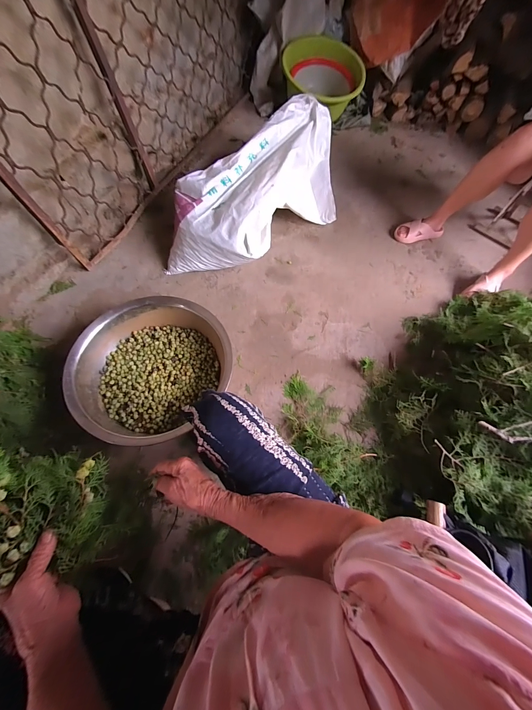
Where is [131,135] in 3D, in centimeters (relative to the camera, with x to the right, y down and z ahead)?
(-53.3, -87.3, 107.4)

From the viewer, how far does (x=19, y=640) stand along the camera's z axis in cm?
28.2

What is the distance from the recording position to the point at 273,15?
1.34 metres

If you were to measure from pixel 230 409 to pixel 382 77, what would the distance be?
6.734 ft

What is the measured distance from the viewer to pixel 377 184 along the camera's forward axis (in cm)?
135.1

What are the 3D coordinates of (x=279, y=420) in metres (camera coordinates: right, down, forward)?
(0.044, 0.207, 0.857)

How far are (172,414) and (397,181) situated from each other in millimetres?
1508

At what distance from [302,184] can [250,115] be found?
859 mm

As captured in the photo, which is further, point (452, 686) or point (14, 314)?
point (14, 314)

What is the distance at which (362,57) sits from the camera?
4.764 feet

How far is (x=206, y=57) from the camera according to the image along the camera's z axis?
1.28 metres

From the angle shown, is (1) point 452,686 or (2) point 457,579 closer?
(1) point 452,686

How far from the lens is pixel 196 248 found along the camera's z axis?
992mm

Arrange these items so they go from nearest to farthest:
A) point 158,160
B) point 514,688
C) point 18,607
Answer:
point 514,688, point 18,607, point 158,160

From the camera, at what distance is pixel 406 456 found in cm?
78.9

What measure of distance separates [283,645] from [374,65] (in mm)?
2207

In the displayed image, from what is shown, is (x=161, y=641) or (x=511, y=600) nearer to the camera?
(x=511, y=600)

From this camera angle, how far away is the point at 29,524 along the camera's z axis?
0.35 m

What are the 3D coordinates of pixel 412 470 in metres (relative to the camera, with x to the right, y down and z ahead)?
(0.420, 0.331, 0.772)

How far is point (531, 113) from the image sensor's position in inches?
37.12

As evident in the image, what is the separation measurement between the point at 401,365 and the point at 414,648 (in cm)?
86.8

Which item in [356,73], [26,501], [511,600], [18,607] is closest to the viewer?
[511,600]

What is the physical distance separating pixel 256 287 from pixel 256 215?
25.9 centimetres
